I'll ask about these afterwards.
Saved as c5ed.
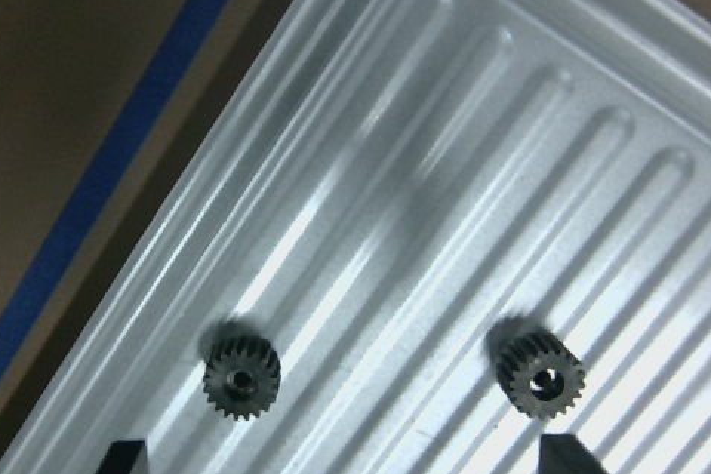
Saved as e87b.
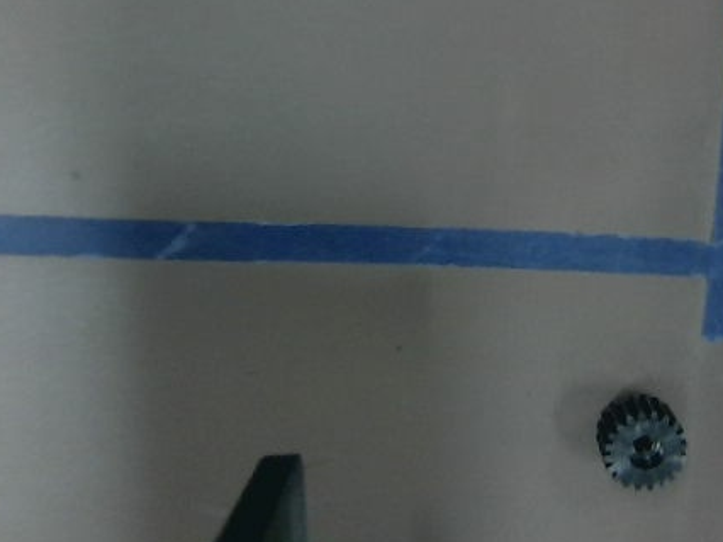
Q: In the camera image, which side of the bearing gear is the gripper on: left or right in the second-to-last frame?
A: right
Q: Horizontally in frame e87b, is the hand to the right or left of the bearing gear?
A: left
